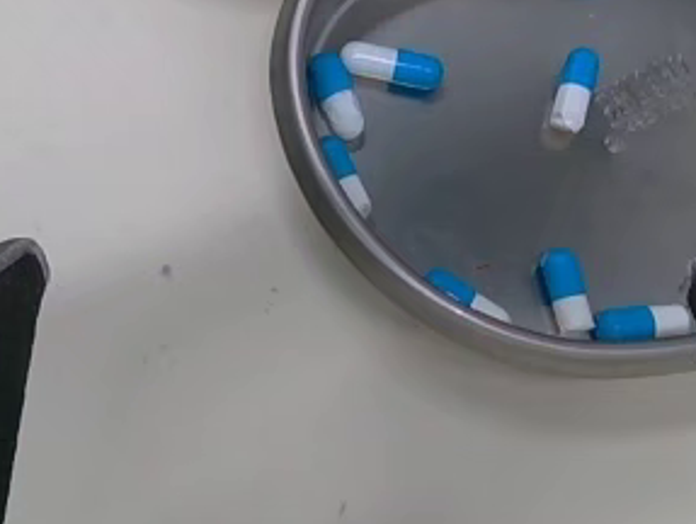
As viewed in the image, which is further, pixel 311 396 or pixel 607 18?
pixel 607 18

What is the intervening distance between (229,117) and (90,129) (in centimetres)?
3.0

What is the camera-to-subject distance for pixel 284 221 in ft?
0.663

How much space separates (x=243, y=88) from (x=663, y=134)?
96mm

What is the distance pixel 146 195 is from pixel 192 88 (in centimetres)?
2.7

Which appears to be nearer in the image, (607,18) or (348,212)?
(348,212)

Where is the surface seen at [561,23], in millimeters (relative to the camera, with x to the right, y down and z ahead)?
(50, -56, 222)

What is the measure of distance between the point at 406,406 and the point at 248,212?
0.052m

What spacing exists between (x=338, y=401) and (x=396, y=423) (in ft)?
0.041

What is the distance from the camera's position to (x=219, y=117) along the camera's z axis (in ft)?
0.677

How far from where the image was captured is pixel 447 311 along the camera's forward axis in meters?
0.179

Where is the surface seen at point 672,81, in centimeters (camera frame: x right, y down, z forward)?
(7.5, -4.2, 22.1)

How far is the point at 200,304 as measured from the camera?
0.196 meters

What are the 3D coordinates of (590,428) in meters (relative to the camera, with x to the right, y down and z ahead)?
(0.049, 0.034, 0.197)

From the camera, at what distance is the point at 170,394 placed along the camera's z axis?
0.623 ft

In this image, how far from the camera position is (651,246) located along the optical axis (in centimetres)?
20.9

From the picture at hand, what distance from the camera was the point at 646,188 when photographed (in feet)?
0.700

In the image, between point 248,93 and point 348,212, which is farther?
point 248,93

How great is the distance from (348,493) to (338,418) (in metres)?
0.015

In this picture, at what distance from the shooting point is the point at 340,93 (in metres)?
0.204

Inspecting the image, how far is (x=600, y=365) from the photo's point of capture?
179 mm
